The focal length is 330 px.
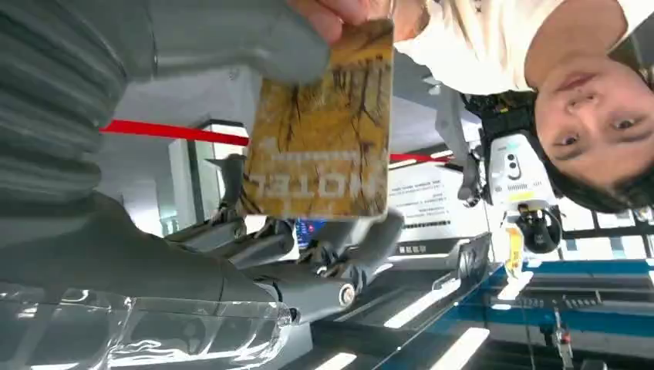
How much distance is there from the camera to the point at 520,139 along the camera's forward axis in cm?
138.8
